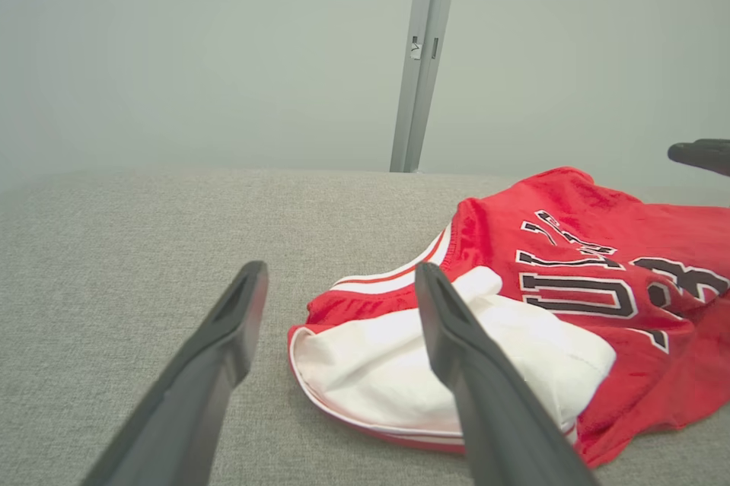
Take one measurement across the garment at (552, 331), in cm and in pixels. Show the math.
True size ≈ 19.6 cm
Edge pixels: (490, 196), (611, 458)
Apparent size = sqrt((611 - 490)^2 + (458 - 196)^2) = 289 px
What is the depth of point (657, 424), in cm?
19.0
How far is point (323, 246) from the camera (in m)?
0.31
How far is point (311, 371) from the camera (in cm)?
19.2
